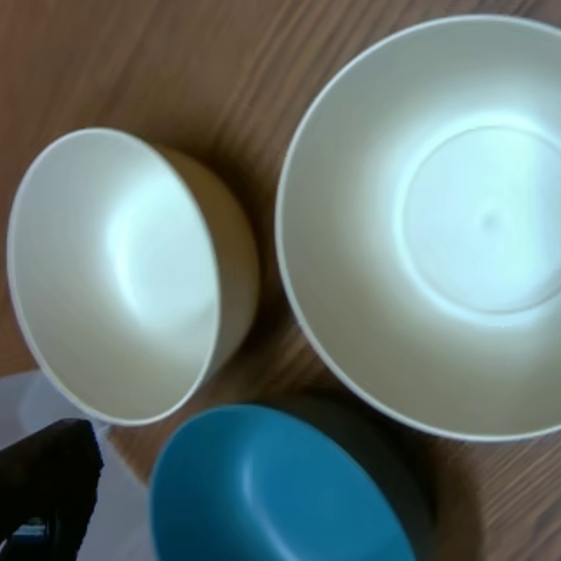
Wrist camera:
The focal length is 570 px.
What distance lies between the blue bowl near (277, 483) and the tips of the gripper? roughly 29.4 centimetres
